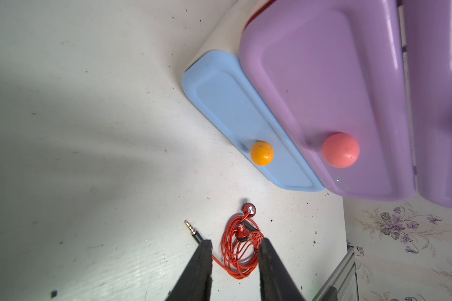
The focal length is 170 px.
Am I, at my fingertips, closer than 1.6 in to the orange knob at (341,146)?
no
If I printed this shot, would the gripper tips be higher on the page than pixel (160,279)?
yes
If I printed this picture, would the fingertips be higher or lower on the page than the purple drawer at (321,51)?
lower
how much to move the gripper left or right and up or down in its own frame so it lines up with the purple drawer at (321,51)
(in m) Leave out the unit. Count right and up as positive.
0.044, 0.091
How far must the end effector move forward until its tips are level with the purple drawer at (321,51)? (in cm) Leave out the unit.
3.8
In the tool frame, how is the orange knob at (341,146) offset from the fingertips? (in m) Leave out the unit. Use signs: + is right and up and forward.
0.075, 0.036, 0.047
